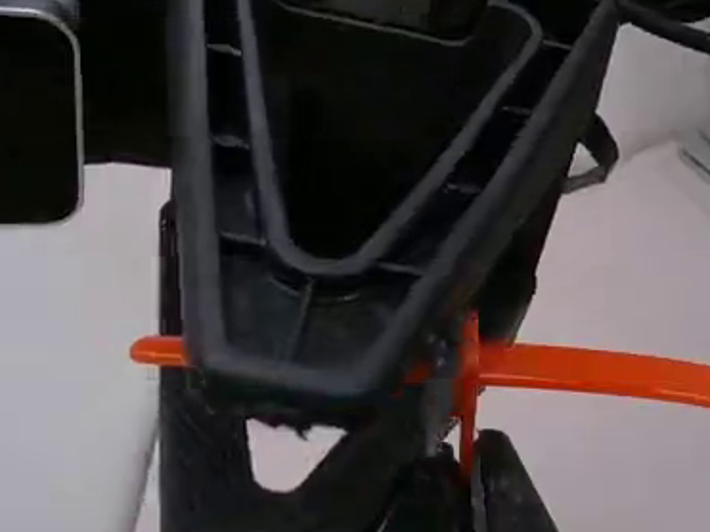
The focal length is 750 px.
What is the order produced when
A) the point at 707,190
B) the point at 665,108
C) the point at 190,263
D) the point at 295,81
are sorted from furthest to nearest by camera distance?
the point at 665,108 → the point at 707,190 → the point at 295,81 → the point at 190,263

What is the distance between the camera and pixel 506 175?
8.4 cm

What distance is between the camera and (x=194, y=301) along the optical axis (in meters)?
0.068

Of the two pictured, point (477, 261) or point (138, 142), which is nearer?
point (477, 261)

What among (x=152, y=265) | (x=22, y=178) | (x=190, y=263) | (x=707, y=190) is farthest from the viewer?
(x=152, y=265)

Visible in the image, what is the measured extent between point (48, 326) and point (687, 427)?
0.594m

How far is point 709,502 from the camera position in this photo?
0.510m

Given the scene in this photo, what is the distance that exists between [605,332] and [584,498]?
18.7 centimetres

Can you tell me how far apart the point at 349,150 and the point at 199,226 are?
0.155ft

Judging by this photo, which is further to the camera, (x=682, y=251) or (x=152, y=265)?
(x=152, y=265)

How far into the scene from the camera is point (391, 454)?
0.324 ft

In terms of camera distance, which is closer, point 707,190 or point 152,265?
point 707,190

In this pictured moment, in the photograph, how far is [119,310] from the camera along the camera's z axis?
2.979 ft

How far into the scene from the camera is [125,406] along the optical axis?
0.842 m

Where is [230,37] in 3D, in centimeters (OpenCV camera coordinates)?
(-1.5, -2.9, 9.5)

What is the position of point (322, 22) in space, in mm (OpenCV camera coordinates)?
(-5, -35, 105)

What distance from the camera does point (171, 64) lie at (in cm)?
9.3

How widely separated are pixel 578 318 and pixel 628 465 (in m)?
0.190

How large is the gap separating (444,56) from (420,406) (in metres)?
0.049

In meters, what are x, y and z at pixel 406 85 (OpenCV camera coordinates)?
(0.008, -0.027, 0.109)

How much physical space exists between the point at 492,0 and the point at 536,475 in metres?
0.548

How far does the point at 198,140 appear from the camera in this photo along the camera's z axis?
0.081 metres

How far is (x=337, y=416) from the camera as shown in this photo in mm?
65
